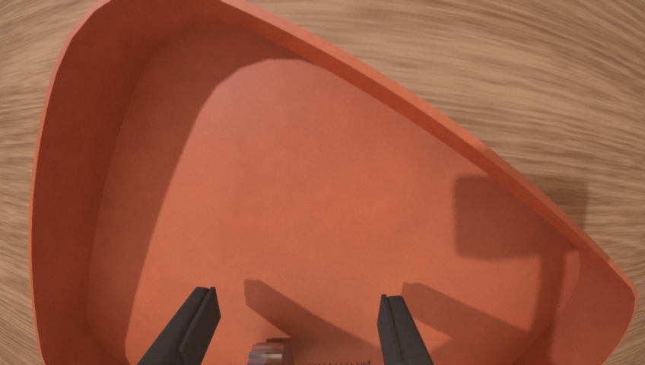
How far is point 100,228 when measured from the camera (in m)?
0.13

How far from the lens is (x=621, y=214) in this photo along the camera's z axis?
12.6 cm

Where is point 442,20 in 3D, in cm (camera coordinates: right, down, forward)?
(4.7, -6.4, 10.5)

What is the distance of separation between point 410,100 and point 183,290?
0.14 m

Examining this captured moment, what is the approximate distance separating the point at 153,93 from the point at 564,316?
0.812 feet

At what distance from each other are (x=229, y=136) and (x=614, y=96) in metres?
0.19

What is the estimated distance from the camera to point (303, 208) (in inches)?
4.90

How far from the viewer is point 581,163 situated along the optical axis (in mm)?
119

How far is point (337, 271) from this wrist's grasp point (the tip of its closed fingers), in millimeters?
27

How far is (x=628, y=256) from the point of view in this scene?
0.441 feet

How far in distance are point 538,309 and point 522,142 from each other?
0.331 ft

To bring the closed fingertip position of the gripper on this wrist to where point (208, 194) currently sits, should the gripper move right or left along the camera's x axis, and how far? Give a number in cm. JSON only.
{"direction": "left", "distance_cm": 3.8}

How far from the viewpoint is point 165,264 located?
134mm

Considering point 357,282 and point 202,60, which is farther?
point 357,282

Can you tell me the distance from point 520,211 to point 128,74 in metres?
0.18

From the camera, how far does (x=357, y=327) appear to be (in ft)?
0.46

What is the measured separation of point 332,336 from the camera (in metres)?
0.14

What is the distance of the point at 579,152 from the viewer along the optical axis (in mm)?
117

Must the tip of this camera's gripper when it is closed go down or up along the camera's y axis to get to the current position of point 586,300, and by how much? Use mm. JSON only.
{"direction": "down", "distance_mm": 19}

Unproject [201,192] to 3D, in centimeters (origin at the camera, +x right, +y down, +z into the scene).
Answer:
(-5.0, 0.4, 12.4)

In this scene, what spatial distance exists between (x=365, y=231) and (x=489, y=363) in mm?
128

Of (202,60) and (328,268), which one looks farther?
(328,268)

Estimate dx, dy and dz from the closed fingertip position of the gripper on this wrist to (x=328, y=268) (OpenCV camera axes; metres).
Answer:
(0.012, -0.011, 0.018)

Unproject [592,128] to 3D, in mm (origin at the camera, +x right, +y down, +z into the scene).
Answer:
(136, -27, 114)
